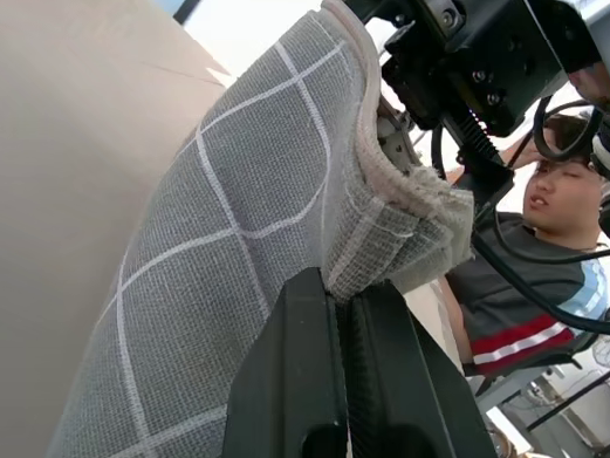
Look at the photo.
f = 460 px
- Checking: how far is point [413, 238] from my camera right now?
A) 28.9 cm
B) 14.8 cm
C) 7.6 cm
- C
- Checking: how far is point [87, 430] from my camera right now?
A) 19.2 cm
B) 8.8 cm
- B
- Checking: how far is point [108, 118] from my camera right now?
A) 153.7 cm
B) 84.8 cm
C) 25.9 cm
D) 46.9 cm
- C
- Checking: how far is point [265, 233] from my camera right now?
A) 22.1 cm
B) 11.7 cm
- B
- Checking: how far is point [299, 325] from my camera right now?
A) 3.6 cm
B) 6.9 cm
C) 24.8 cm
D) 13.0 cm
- B
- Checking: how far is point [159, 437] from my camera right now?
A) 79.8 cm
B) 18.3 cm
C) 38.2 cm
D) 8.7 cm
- D
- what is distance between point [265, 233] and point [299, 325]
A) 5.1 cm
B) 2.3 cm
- A
